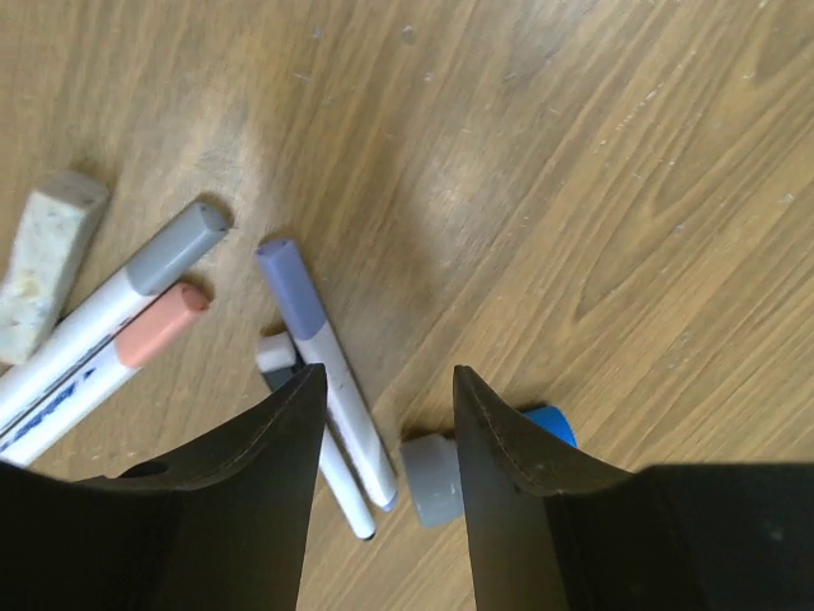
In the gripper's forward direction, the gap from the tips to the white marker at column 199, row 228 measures 2.4 cm.
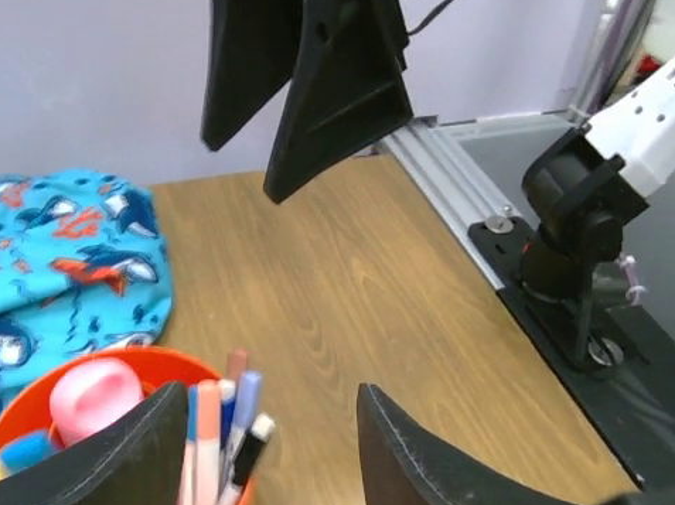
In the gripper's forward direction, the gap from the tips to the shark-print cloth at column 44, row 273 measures 23.6 cm.
